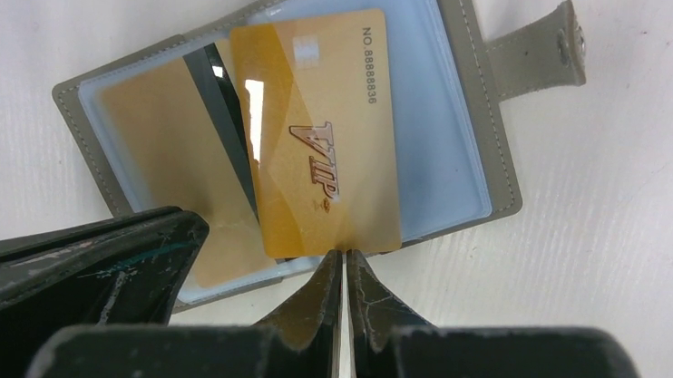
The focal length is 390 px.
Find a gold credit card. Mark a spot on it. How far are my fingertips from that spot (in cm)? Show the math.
Where the fingertips would meet: pixel (343, 256), depth: about 15.0 cm
Gold credit card: pixel (310, 62), depth: about 13.5 cm
Forward = object depth - fingertip depth = 13.5 - 15.0 = -1.5 cm
Right of the fingertips: about -1.1 cm
Down from the fingertips: about -6.9 cm
Total distance = sqrt(forward^2 + right^2 + down^2) = sqrt((-1.5)^2 + (-1.1)^2 + (-6.9)^2) = 7.1 cm
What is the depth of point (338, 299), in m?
0.098
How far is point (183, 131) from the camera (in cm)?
14.9
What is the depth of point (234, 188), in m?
0.153
